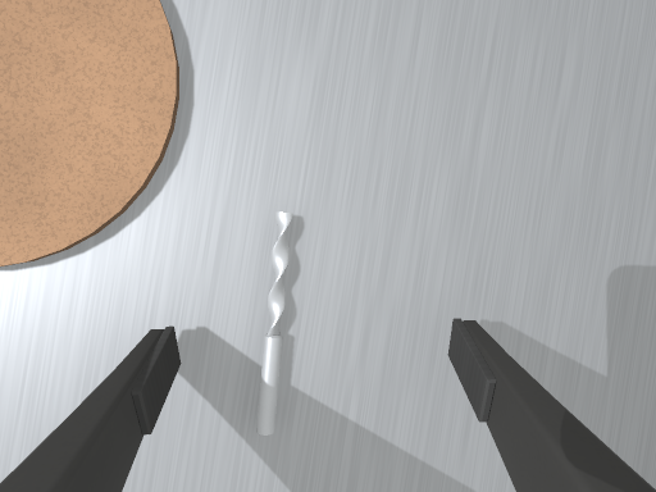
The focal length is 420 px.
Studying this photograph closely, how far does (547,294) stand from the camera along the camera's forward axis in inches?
5.22

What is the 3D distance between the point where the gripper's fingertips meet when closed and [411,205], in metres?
0.049

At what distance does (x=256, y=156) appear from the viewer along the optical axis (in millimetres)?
118

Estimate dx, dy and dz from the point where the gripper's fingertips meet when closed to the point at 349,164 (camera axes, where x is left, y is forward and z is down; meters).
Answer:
(-0.010, 0.009, -0.050)

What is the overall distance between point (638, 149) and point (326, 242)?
0.108m

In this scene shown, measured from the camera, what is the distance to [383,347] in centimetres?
12.5

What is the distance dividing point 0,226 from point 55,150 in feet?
0.077

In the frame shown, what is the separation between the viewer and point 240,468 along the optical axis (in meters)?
0.119

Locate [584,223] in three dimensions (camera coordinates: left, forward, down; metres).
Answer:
(-0.083, 0.134, -0.007)

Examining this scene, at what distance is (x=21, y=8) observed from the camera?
0.105m

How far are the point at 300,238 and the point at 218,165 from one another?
0.101 ft

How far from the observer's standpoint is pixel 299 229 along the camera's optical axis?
0.120 meters

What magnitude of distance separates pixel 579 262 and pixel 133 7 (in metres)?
0.150

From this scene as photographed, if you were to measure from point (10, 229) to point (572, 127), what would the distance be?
164 mm

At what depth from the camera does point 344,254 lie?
123 millimetres

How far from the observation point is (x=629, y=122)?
5.34 inches

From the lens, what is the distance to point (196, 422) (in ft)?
0.385

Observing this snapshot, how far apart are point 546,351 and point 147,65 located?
5.69 inches

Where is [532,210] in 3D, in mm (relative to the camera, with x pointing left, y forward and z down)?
(-64, 131, -11)

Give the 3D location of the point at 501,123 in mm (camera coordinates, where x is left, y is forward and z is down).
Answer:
(-54, 129, -38)
